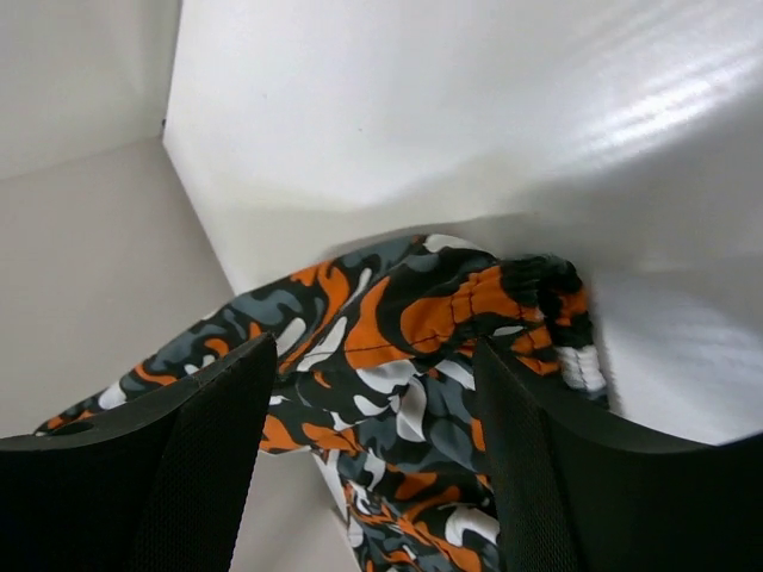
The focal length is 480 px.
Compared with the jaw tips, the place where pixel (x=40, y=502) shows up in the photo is lower.
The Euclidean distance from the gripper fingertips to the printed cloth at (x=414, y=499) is 22.3 cm.
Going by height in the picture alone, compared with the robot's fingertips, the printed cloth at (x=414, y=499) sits lower.
